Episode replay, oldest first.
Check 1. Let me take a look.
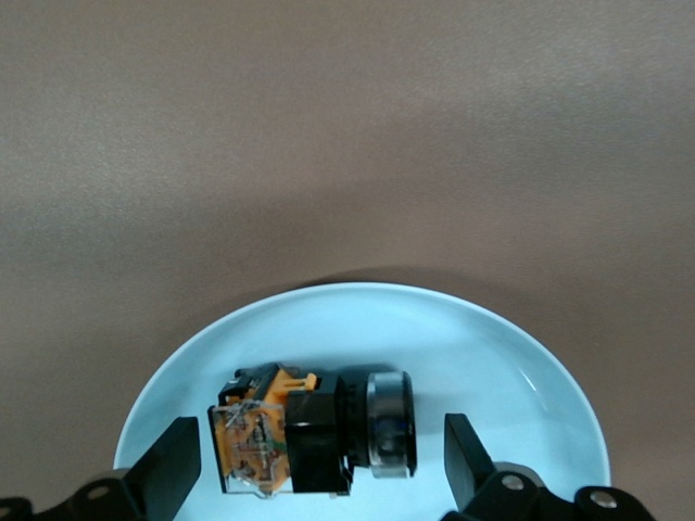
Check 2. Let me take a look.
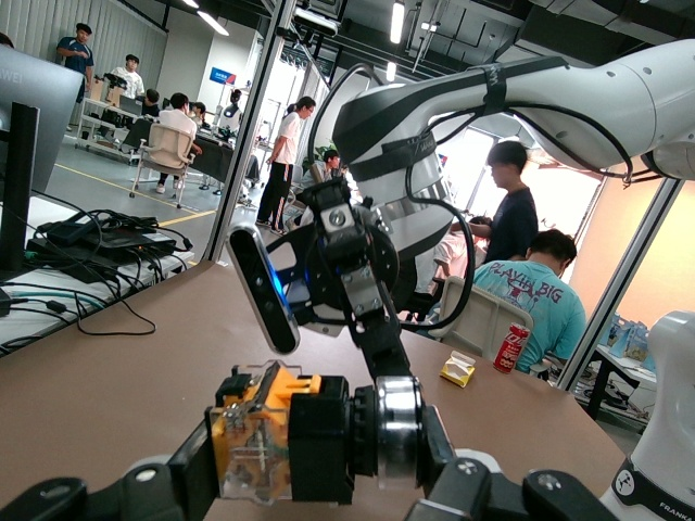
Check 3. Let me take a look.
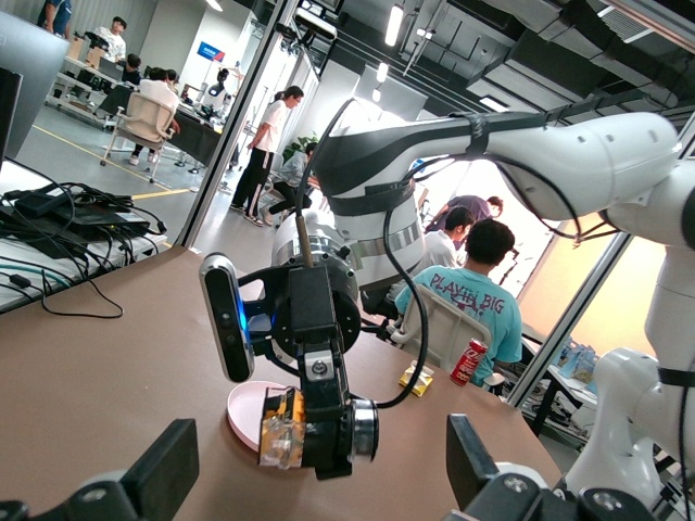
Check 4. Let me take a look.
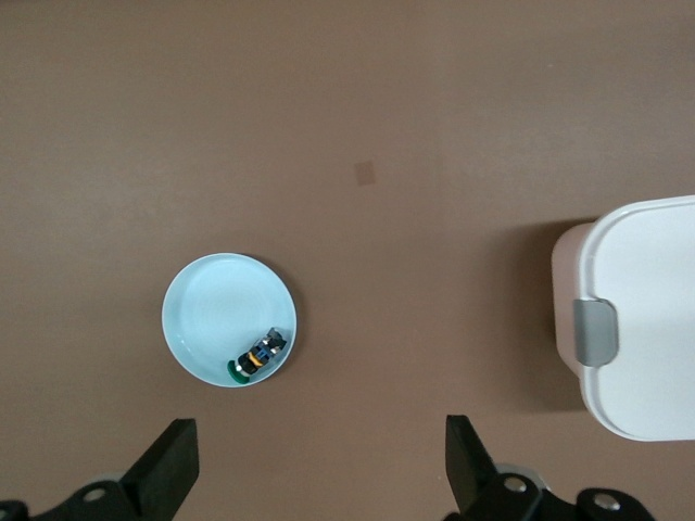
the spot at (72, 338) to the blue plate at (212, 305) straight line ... 22 cm
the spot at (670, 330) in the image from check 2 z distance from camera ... 65 cm
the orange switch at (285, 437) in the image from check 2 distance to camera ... 13 cm
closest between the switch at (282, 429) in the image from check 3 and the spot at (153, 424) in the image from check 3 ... The switch at (282, 429) in the image from check 3
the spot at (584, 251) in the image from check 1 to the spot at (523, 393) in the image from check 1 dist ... 6 cm
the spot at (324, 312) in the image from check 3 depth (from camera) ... 37 cm
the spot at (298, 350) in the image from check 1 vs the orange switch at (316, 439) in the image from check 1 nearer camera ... The orange switch at (316, 439) in the image from check 1
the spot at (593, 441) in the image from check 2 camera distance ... 105 cm
